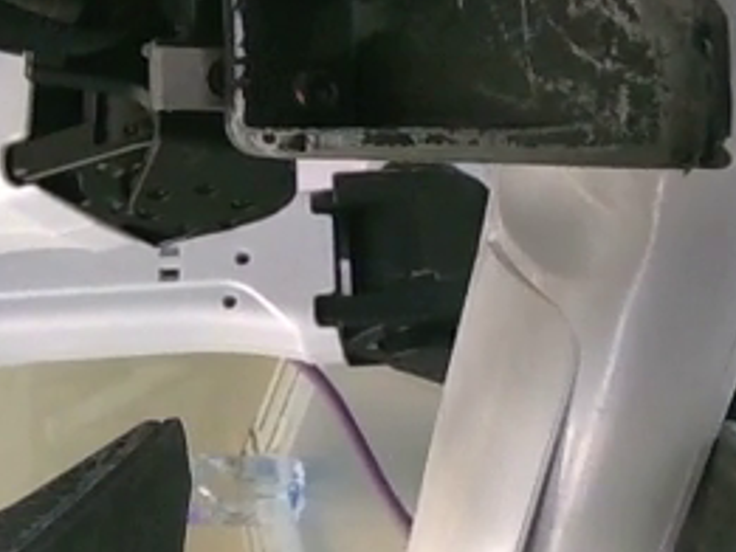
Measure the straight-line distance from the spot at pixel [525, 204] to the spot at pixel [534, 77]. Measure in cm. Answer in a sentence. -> The real-world distance between the spot at pixel [525, 204] and the spot at pixel [534, 77] is approximately 2.2cm.
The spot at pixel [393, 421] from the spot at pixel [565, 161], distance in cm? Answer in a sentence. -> Measured point to point, the spot at pixel [393, 421] and the spot at pixel [565, 161] are 64.2cm apart.
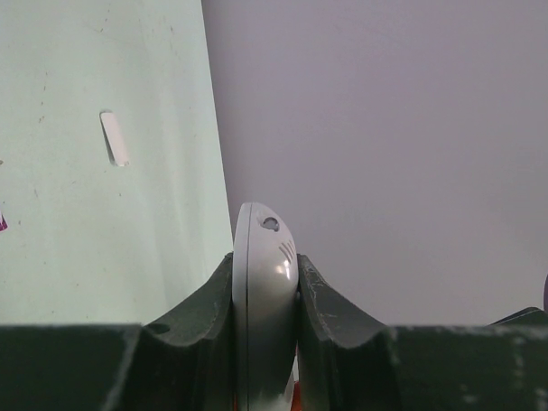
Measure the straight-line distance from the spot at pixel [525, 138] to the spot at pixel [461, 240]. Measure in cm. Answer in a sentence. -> The real-world distance between the spot at pixel [525, 138] and the spot at pixel [461, 240] is approximately 24.1cm.
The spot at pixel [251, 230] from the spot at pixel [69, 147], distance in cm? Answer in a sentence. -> Measured point to point, the spot at pixel [251, 230] and the spot at pixel [69, 147] are 29.7cm apart.
